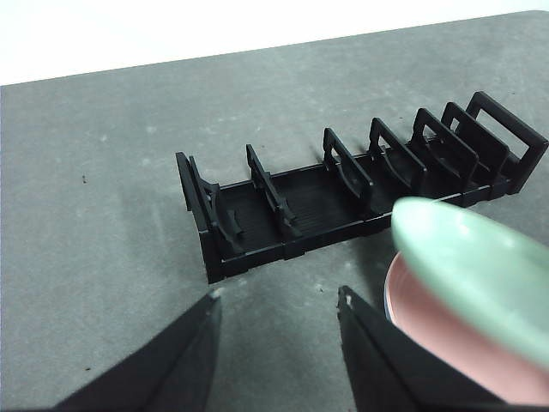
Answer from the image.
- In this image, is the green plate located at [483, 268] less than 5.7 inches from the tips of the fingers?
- No
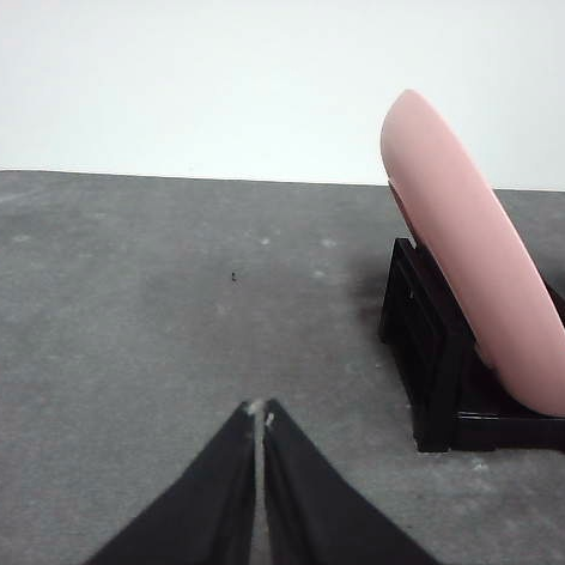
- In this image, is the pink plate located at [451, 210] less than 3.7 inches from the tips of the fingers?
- No
